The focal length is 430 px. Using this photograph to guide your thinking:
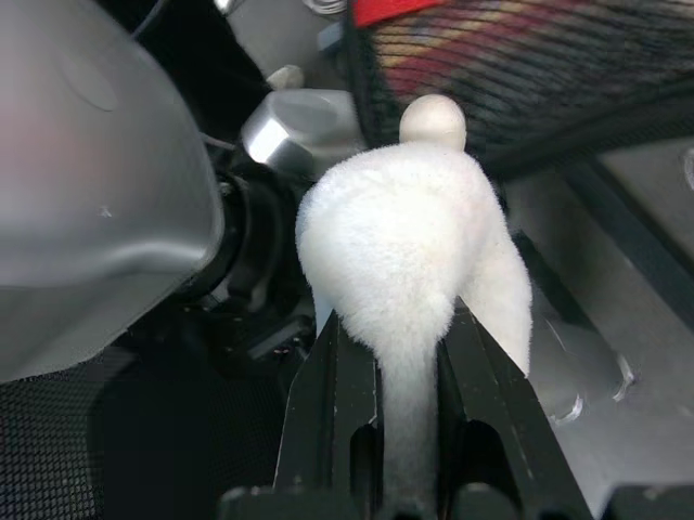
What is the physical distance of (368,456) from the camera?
6.1 centimetres

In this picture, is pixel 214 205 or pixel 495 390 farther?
pixel 214 205

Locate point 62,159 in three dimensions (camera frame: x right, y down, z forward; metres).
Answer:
(-0.075, -0.027, 0.113)

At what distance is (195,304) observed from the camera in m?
0.212

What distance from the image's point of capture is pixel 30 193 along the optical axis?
0.106m

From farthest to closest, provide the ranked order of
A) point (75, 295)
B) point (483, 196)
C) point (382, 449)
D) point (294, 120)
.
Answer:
point (294, 120) → point (75, 295) → point (483, 196) → point (382, 449)

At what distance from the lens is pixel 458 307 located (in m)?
0.078

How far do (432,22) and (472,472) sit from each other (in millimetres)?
149

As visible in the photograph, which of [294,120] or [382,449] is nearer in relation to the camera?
[382,449]

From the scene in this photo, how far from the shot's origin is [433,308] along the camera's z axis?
0.071 meters

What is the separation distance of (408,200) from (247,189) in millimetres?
149

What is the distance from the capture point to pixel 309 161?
335 mm

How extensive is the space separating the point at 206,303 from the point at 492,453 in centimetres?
17.3

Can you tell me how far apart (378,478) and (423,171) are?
2.09 inches

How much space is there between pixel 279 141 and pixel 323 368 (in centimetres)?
28.3

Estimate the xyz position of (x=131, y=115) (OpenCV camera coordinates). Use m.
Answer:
(-0.068, -0.047, 0.137)

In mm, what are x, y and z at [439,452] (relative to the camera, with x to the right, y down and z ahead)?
(16, 31, 69)

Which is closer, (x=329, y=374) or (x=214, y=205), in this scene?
(x=329, y=374)

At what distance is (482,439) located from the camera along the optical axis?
0.061m

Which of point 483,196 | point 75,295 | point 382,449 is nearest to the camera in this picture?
point 382,449

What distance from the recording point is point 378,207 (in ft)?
0.245

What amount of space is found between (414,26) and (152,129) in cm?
10.1

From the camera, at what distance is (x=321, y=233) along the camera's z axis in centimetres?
7.6
